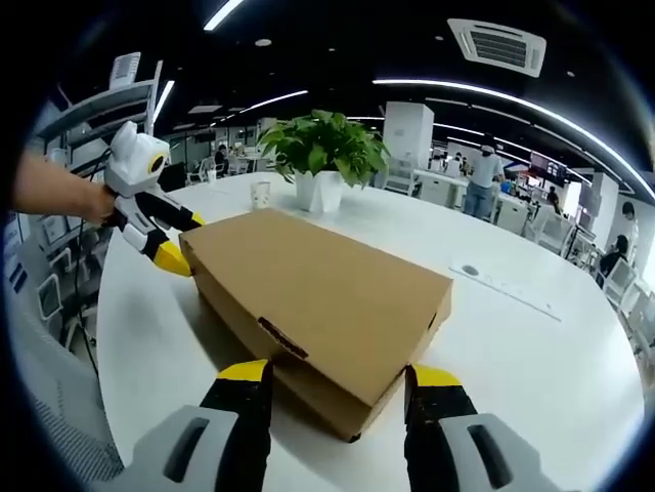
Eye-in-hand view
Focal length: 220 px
At what distance from the camera does point column 193, row 204 appear?
a. 28.7 inches
b. 19.7 inches

a. 28.7 inches

If you measured from the camera, would point column 480, row 352 or point column 478, row 162 be closer?
a. point column 480, row 352
b. point column 478, row 162

a. point column 480, row 352

Please report the distance between the lens and point column 177, row 344.
a. 12.7 inches
b. 7.6 inches

b. 7.6 inches

For point column 490, row 233 and point column 313, row 381, whose distance to the camera is larger?
a. point column 313, row 381
b. point column 490, row 233

b. point column 490, row 233

Work out how far point column 478, row 162 is from point column 480, row 352.
a. 103.4 inches
b. 389.8 inches
c. 200.8 inches

a. 103.4 inches

What is the depth value of point column 329, row 433?
a. 21.3 inches
b. 8.7 inches
c. 13.6 inches
d. 5.5 inches

d. 5.5 inches

Judging from the image, how far is point column 193, row 204 from point column 329, row 433?
a. 18.5 inches
b. 9.5 inches
c. 36.0 inches

c. 36.0 inches

